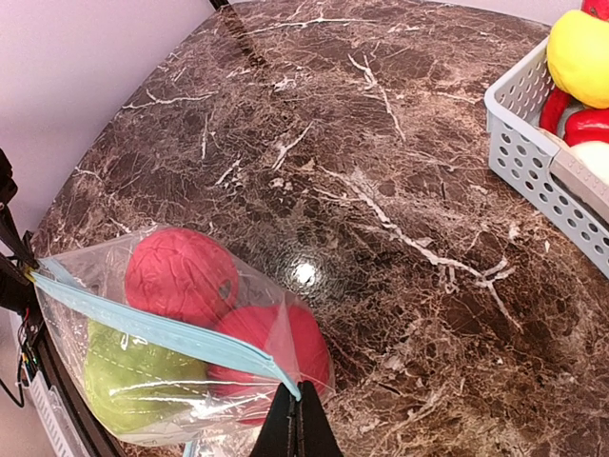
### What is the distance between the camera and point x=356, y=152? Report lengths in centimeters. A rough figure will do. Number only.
30

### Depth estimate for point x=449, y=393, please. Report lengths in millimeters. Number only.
188

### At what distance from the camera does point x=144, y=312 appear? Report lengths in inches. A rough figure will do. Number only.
4

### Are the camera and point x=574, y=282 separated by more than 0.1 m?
yes

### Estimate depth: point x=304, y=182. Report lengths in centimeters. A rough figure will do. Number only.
31

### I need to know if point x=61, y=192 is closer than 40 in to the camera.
yes

